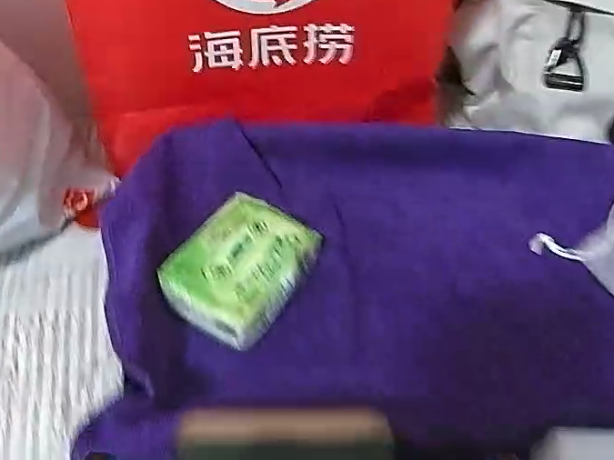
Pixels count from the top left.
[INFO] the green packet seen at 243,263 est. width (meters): 0.060
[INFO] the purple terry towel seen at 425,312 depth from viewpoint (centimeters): 29.7
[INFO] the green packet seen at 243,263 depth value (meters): 0.279
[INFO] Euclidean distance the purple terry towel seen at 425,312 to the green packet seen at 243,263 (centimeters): 10.1
